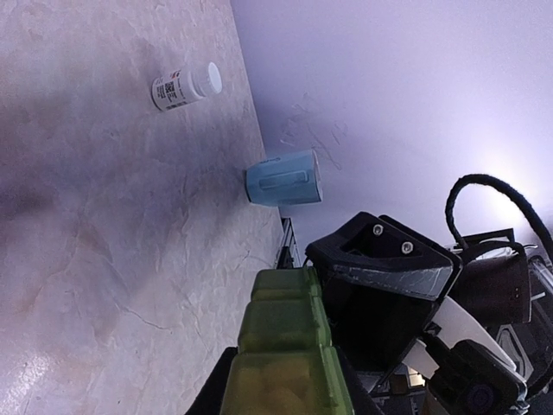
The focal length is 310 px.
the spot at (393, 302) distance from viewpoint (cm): 16.7
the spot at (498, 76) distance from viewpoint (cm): 53.8
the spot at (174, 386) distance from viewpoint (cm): 21.3
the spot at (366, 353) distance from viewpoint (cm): 16.7
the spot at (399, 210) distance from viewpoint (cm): 73.4
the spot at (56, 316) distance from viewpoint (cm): 12.6
